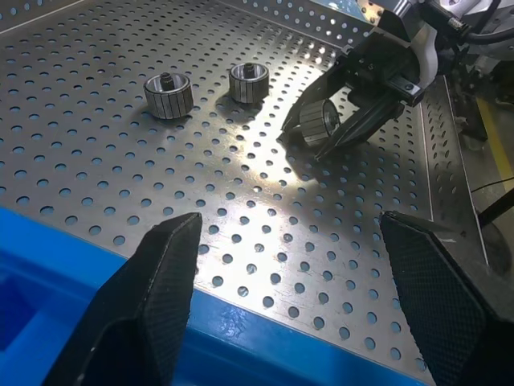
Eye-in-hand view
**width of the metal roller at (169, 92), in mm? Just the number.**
34

